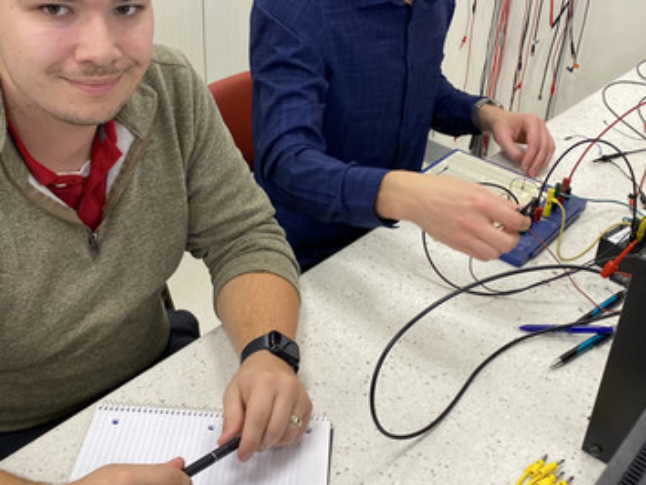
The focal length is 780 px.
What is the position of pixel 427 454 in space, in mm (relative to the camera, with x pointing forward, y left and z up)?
(852, -114, -230)

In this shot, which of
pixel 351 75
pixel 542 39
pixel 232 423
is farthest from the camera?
pixel 542 39

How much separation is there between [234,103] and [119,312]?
1.87 ft

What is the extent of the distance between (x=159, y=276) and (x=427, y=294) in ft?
1.21

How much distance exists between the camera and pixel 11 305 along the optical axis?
916 mm

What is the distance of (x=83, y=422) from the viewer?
89cm

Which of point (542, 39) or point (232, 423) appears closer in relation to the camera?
point (232, 423)

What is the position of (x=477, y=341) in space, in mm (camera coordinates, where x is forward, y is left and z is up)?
(1004, -200, -128)

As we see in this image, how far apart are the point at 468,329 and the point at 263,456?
1.09 ft

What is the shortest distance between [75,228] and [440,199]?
442 millimetres

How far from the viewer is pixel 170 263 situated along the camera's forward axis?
1.08m

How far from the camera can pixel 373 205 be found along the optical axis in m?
1.06

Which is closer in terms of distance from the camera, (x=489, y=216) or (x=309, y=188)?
(x=489, y=216)

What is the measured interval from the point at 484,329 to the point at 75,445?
1.69 ft

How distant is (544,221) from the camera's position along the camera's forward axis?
1.22 metres

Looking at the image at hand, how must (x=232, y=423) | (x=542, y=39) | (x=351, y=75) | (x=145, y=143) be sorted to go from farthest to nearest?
(x=542, y=39) → (x=351, y=75) → (x=145, y=143) → (x=232, y=423)

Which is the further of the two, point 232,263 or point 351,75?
point 351,75

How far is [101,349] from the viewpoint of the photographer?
3.43 ft

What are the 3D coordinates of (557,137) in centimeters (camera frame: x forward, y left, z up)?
(152, -47, 21)

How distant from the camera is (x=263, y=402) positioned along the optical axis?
32.2 inches

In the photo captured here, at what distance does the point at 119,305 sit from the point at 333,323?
27 cm

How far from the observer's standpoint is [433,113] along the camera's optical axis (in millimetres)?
1586

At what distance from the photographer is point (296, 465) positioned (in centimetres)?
83
